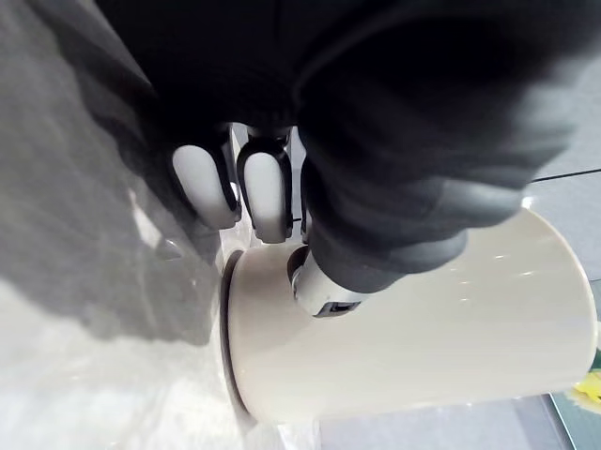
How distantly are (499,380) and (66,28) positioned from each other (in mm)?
181

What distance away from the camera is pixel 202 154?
0.087 m

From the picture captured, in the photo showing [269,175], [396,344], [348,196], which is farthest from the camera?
[396,344]

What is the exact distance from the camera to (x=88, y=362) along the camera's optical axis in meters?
0.057

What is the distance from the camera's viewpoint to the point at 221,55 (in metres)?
0.063

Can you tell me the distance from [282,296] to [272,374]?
32mm

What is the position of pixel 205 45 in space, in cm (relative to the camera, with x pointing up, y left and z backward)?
(4.0, 2.2, -6.1)

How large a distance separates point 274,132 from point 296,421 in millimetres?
129

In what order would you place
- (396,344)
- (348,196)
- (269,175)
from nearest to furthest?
(348,196) → (269,175) → (396,344)

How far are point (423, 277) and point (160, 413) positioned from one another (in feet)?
0.330

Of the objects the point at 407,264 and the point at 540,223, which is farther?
the point at 540,223

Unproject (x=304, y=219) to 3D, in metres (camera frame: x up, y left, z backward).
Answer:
(0.005, 0.001, -0.098)

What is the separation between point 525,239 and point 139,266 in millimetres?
139

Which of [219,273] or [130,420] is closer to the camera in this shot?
[130,420]

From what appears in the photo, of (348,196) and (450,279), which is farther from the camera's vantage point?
(450,279)

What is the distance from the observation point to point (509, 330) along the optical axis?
0.111 meters

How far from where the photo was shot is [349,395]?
0.404 ft

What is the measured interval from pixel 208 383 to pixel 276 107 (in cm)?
9.8

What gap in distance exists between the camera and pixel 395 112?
4.9 cm

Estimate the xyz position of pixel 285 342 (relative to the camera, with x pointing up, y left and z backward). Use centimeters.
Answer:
(-4.6, 1.0, -12.0)

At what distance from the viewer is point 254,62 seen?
6.3 cm

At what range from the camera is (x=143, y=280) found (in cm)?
7.8

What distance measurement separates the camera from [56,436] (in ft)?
0.159
